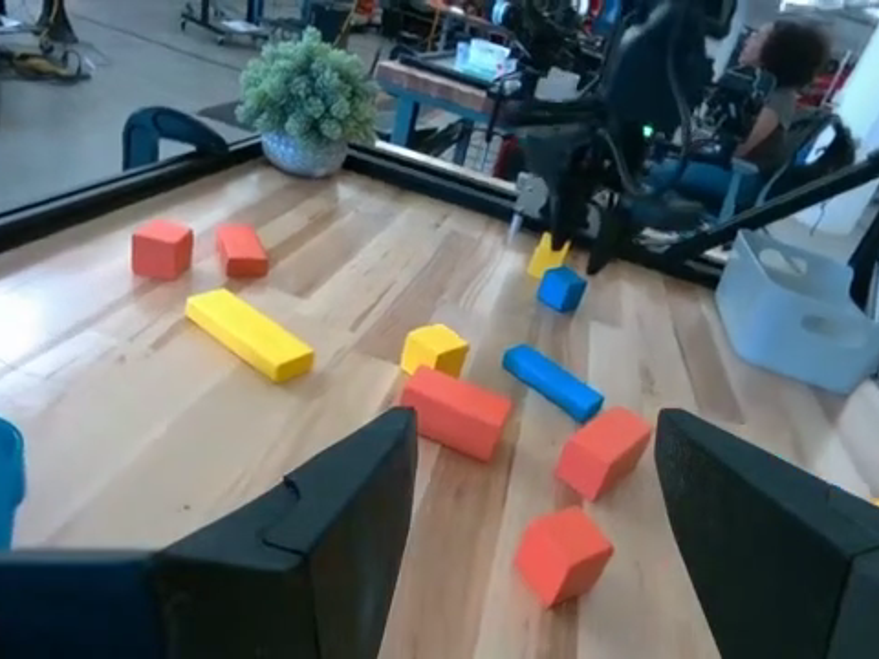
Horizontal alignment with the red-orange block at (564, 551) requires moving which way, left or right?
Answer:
Right
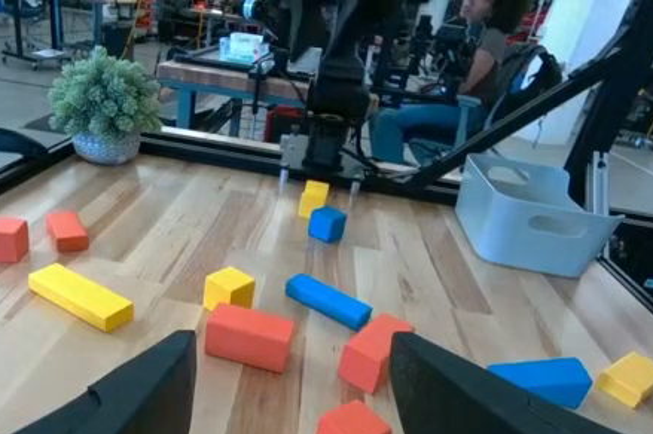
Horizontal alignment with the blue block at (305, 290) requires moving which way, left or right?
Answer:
Right
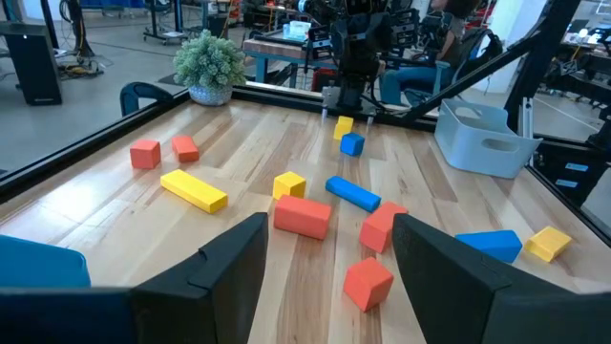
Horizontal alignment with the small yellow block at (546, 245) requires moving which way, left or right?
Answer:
Right
